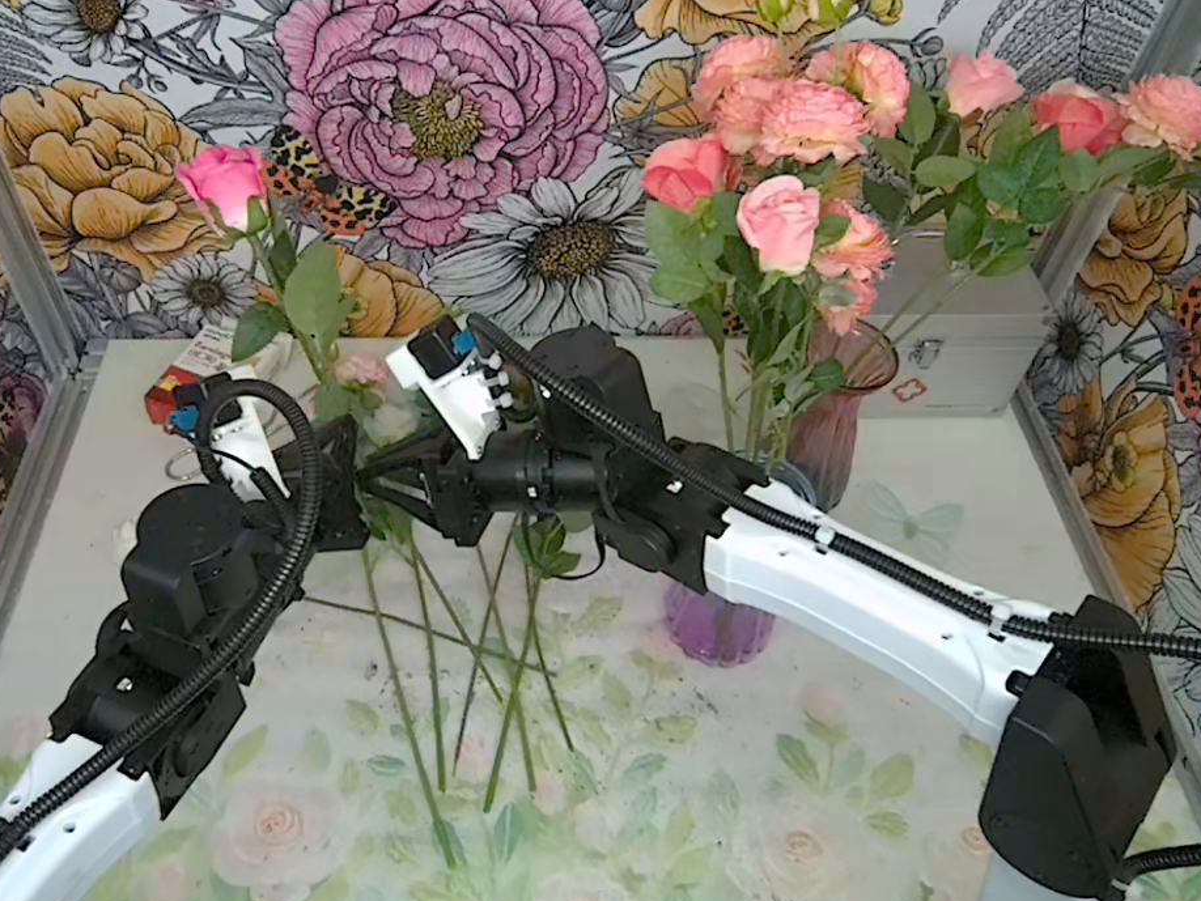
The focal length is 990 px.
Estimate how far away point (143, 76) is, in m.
1.00
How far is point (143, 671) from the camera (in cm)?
56.6
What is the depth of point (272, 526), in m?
0.63
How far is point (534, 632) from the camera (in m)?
0.97
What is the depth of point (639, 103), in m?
1.03
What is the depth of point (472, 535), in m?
0.67
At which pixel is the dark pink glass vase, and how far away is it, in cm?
(826, 424), 98.2 cm
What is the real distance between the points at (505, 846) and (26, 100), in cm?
87.2
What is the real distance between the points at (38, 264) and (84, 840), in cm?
84.3
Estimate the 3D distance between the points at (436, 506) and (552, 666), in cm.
33.5
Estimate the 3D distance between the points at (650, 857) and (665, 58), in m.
0.75
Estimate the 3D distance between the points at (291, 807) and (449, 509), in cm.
36.8
